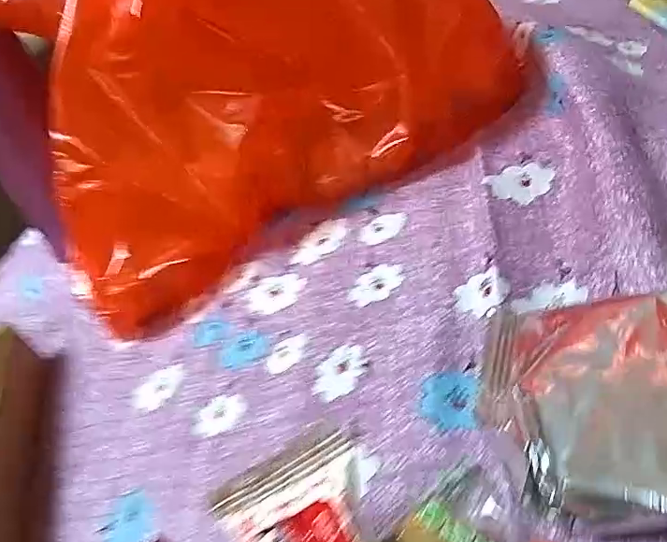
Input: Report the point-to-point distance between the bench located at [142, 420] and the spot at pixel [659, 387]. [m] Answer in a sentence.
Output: I can't find the bench in this picture.
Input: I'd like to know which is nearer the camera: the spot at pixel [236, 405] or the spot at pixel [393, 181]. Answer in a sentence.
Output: Looking at the spot at pixel [236, 405] and the spot at pixel [393, 181], the camera sits closer to the spot at pixel [236, 405].
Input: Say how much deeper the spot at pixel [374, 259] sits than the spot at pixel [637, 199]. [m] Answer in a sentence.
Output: The additional distance from the camera to the spot at pixel [374, 259], beyond the spot at pixel [637, 199], is 0.054 m.
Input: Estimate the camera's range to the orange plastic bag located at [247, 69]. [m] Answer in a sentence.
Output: The orange plastic bag located at [247, 69] sits 0.226 m from the camera.
